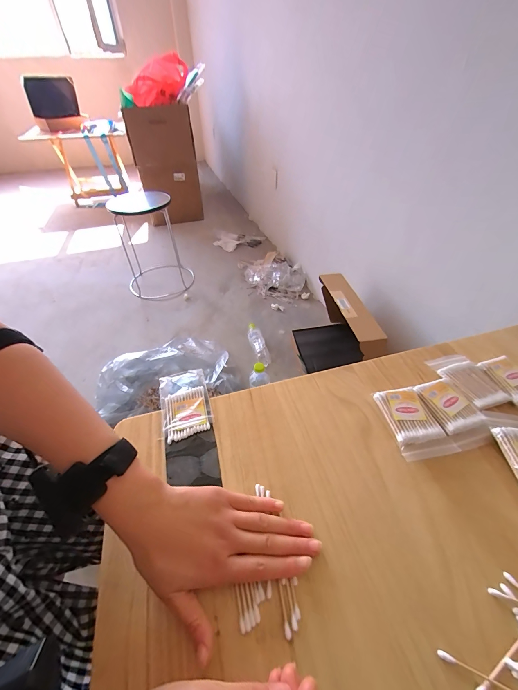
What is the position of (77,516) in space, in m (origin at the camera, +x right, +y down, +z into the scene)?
(-0.170, 0.161, 0.266)

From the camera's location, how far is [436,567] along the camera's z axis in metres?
0.263

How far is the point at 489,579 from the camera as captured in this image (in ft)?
0.839

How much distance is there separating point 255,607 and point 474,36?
73.8cm

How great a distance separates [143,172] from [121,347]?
1.451 meters

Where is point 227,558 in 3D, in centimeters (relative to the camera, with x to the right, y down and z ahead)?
(-2.8, 19.3, 25.7)

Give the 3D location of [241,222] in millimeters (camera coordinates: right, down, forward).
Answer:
(-141, -971, 2249)

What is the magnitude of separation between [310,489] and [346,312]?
24.40 inches

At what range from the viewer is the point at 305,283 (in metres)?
1.512

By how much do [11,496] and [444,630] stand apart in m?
0.435

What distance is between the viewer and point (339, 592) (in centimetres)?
25.5

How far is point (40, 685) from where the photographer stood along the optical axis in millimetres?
189

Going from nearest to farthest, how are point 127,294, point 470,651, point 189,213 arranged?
point 470,651 < point 127,294 < point 189,213

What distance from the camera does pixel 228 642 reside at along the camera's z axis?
0.771 feet

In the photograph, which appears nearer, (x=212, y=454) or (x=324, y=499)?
(x=324, y=499)

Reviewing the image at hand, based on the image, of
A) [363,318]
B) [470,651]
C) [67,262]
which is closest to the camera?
[470,651]

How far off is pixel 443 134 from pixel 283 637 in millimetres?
1012

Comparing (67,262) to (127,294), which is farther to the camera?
(67,262)

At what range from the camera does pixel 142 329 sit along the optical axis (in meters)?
1.406

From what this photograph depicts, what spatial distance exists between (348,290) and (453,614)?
0.816 m

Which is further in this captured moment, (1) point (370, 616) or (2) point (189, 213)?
(2) point (189, 213)

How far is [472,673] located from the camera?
0.216 m

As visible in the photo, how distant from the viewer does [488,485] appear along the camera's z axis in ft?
1.033
